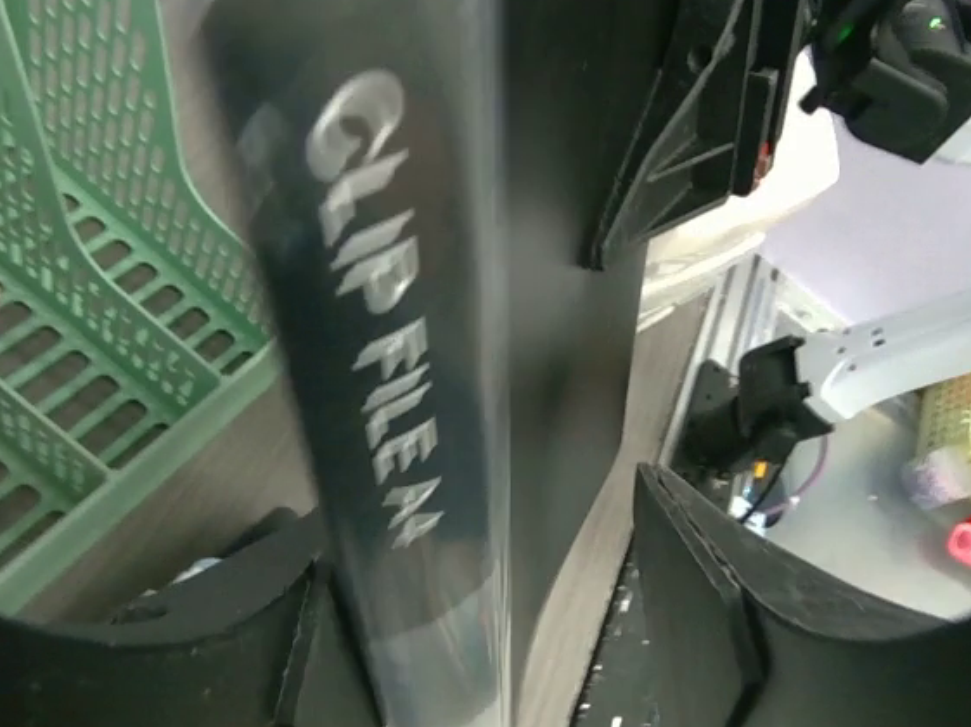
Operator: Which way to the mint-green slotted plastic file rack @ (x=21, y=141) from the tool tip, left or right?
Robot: left
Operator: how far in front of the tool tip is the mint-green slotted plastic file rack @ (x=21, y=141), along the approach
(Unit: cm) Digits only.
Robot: 25.0
